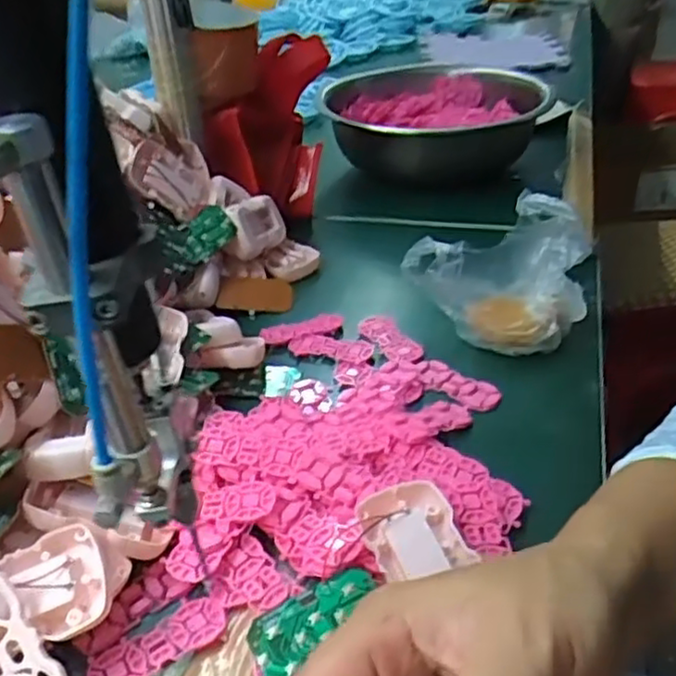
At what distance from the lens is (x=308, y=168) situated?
801 millimetres

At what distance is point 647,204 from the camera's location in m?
1.883

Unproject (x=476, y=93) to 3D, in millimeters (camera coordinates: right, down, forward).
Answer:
(206, -363, 1032)

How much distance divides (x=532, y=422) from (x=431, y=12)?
1.513m

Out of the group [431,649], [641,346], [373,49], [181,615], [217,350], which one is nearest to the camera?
[431,649]

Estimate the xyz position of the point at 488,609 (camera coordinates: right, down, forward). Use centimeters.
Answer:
(4.2, 7.5, 19.3)

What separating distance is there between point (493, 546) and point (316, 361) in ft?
0.787

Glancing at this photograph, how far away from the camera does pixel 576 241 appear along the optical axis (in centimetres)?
58.7

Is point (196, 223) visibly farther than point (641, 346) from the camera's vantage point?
No

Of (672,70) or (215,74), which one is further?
(672,70)

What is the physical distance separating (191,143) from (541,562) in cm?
56.9

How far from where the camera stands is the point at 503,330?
0.565 metres

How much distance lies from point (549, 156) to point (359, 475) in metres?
0.721

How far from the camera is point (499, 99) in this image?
1.059 m

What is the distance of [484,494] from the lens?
441 mm

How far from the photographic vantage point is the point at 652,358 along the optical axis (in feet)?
3.842

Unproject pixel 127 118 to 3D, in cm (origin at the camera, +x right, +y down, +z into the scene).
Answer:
(-19.0, -19.7, 62.5)

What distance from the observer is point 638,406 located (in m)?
1.227

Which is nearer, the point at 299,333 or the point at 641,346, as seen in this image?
the point at 299,333

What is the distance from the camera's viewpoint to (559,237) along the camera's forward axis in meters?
0.589

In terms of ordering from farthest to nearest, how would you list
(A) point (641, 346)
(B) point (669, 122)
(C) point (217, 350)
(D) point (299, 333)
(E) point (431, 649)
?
(B) point (669, 122), (A) point (641, 346), (D) point (299, 333), (C) point (217, 350), (E) point (431, 649)

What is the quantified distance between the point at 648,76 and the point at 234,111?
1.904 m

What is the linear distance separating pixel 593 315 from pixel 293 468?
0.346 meters
